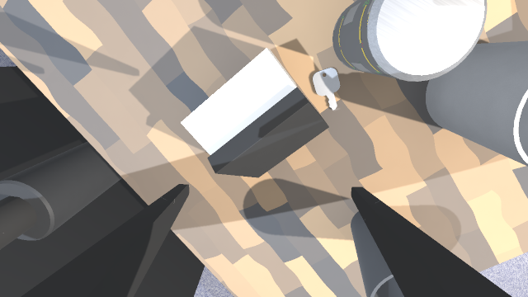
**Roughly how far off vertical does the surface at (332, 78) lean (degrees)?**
90°

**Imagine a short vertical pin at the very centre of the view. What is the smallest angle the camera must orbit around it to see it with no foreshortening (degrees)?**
70°

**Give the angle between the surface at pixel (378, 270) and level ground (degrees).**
84°

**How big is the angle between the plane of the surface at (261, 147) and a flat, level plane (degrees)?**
56°

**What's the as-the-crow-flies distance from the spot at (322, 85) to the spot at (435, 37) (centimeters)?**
13.2 centimeters

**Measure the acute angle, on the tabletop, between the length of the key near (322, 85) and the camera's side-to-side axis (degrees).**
70°

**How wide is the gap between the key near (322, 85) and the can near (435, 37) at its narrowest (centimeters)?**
0.9 centimeters

